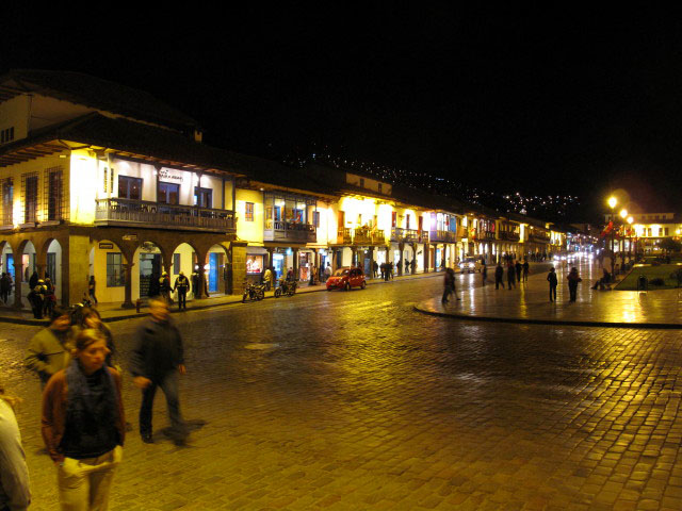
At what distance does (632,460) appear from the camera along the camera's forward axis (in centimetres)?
547

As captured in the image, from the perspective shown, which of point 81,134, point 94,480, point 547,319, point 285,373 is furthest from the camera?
point 81,134

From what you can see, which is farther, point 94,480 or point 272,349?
point 272,349

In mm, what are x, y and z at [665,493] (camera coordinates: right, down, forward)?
(2876, 2111, 4656)

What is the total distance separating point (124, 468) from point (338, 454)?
227 centimetres

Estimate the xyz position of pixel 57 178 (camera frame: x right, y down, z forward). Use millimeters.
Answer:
(-12712, -3458, 23516)

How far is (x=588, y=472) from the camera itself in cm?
520

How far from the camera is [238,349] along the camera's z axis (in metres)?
12.6

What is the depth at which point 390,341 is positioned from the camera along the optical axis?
13.8 meters

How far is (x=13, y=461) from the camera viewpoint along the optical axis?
9.20ft

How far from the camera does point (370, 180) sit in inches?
1948

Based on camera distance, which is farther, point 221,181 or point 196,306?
point 221,181

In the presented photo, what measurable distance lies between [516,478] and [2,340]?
606 inches

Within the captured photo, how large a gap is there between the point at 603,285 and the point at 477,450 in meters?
26.9

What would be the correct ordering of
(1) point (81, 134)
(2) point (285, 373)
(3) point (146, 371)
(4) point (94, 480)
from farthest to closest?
(1) point (81, 134), (2) point (285, 373), (3) point (146, 371), (4) point (94, 480)

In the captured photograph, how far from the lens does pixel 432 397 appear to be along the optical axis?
8.20 m

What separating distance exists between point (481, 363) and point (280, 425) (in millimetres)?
5332

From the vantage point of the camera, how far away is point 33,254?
89.6ft

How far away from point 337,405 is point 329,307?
15233 mm

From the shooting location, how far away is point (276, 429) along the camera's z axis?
6.69 m

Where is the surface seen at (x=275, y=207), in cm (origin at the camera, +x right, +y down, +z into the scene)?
(-443, -328, 3553)

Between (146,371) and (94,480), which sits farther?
(146,371)

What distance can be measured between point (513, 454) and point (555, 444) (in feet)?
2.06
